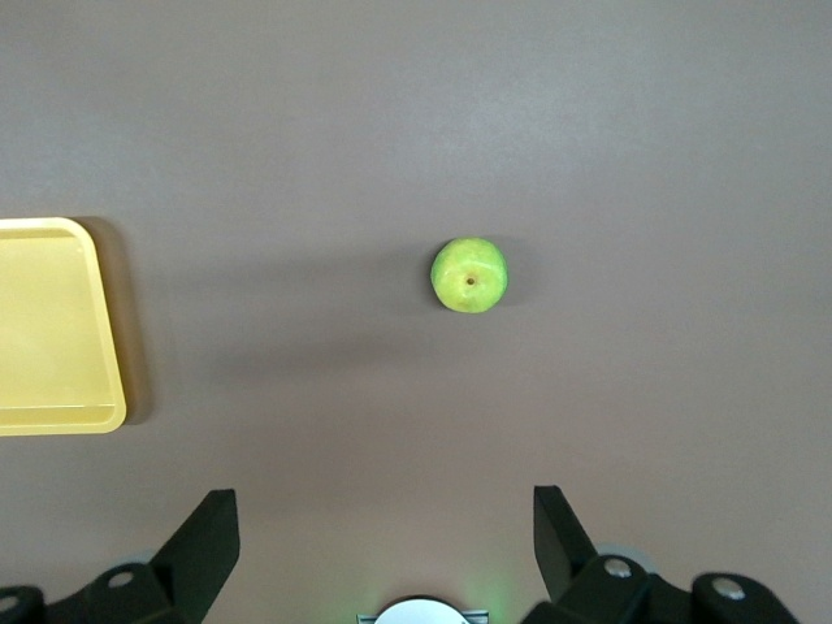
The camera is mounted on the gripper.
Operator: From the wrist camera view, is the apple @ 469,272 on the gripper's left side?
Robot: no
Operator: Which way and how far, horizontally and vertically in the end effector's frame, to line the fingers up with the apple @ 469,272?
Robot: right by 6.7 centimeters, then up by 6.1 centimeters
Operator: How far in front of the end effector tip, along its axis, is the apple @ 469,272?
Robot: about 36.3 centimeters
